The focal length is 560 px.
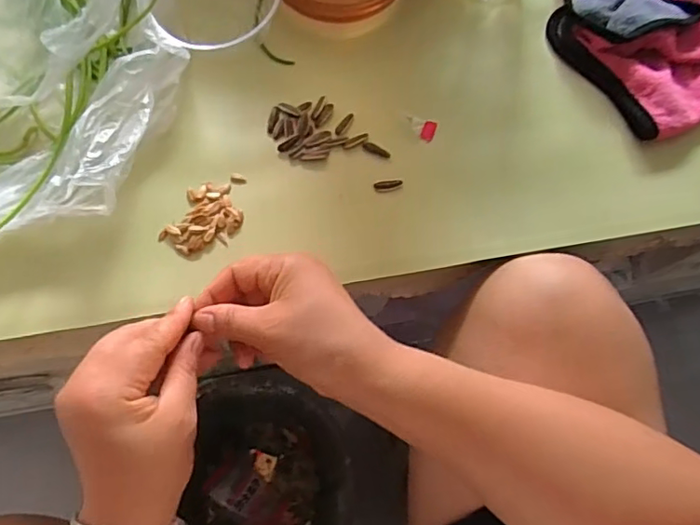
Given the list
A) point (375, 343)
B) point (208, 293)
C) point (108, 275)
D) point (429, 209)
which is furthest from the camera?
point (429, 209)

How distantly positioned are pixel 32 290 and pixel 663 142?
1.600 feet

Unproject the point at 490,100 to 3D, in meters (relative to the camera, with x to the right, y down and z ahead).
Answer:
(0.113, -0.132, 0.473)

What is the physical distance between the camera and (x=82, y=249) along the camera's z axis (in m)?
0.381

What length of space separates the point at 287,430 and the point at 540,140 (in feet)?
1.621

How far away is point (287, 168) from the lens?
432mm

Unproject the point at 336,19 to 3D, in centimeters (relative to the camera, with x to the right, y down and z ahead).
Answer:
(-1.3, -21.1, 49.1)

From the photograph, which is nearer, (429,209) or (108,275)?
(108,275)

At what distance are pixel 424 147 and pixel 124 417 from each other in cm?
29.6

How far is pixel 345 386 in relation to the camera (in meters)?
0.312

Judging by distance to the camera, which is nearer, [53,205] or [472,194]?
[53,205]

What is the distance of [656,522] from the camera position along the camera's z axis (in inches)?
11.75

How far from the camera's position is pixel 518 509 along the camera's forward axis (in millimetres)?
321

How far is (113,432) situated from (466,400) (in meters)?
0.187

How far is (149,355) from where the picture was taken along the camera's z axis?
299 mm

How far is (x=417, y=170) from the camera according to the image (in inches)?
17.26

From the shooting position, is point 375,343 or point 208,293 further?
point 208,293

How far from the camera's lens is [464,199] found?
432mm

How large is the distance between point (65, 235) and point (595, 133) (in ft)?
1.339

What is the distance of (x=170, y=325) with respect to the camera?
0.321 metres

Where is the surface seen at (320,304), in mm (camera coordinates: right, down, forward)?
(-17, 24, 314)

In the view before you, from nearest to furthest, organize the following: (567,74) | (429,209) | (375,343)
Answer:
(375,343), (429,209), (567,74)

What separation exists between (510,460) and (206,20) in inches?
16.22
